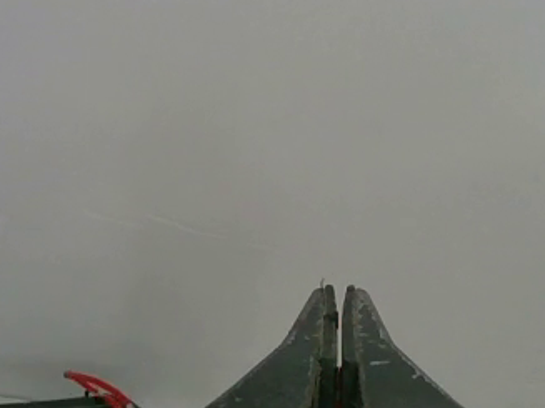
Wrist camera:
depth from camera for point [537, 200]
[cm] I'd estimate 43.1 cm.
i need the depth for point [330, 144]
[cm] Maybe 40.2 cm.
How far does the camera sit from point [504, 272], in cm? I'd estimate 47.3 cm.
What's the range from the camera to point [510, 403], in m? It's about 0.576 m away.
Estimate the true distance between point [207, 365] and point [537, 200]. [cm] Estimated: 28.4 cm.
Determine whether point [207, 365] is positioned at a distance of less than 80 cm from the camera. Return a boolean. true
